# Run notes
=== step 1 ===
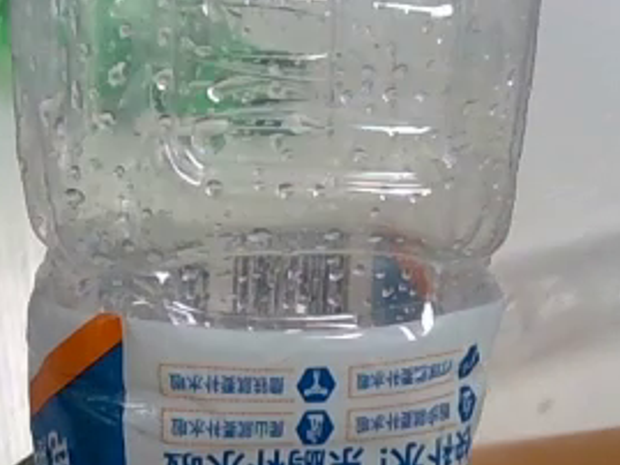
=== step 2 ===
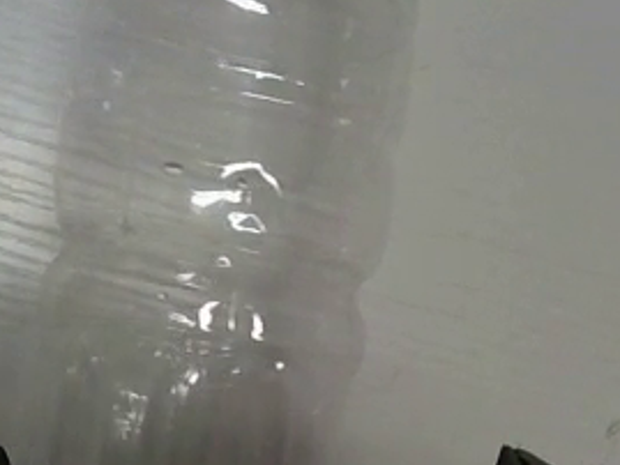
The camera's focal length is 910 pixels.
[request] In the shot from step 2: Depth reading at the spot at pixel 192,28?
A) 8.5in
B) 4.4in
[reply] A)
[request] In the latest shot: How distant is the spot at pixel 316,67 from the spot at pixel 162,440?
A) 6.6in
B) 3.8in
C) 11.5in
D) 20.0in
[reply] B)
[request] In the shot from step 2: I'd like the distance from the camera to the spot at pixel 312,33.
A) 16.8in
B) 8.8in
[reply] B)
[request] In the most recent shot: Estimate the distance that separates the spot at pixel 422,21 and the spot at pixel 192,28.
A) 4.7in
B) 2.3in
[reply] B)
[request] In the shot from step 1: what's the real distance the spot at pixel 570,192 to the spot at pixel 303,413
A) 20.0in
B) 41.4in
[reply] A)
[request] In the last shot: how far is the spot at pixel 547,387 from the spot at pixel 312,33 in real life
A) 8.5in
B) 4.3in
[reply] B)
